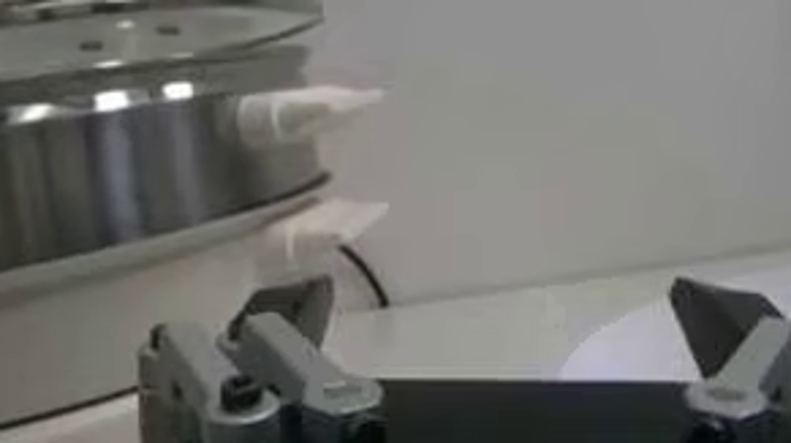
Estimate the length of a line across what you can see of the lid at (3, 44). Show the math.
Actual span ≈ 3.0 cm
Endpoints: (0, 4), (7, 80)
Apparent span = √((7 - 0)² + (80 - 4)²) = 76 px
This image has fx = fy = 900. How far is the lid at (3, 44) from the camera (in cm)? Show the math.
Distance from the camera = focal length · actual span / apparent span = 900 · 3.0 / 76 = 35.5 cm
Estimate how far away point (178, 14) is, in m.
0.38
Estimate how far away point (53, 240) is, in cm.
33.8
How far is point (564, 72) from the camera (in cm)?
75.1
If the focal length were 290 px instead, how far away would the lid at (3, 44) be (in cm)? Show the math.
Distance from the camera = focal length · actual span / apparent span = 290 · 3.0 / 76 = 11.4 cm
